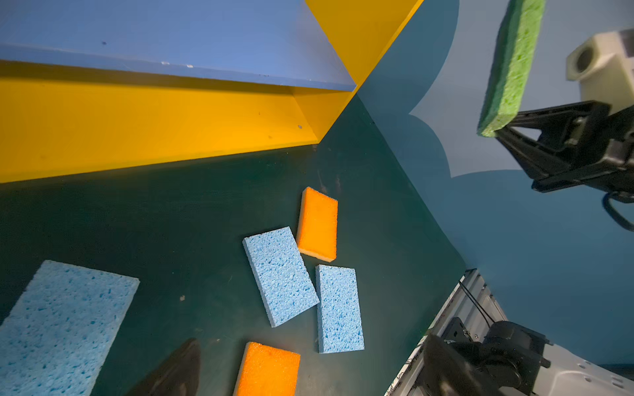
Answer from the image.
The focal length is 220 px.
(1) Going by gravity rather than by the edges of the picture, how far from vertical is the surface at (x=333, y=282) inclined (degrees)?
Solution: About 89 deg
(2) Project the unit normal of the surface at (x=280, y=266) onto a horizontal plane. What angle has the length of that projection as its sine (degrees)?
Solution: About 0 deg
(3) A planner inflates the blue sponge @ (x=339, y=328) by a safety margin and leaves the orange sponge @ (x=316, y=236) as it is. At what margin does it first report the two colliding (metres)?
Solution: About 0.010 metres
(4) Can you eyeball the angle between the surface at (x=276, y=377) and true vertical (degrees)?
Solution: About 88 deg
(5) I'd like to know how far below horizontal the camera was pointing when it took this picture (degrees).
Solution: About 46 deg
